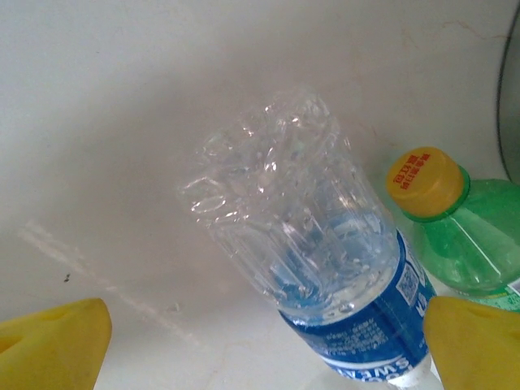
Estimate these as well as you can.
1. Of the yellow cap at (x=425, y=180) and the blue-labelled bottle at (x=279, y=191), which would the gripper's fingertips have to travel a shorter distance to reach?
The blue-labelled bottle
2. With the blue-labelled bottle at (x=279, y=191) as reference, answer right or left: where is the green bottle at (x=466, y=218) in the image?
Right
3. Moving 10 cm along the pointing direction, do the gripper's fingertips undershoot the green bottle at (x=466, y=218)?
No
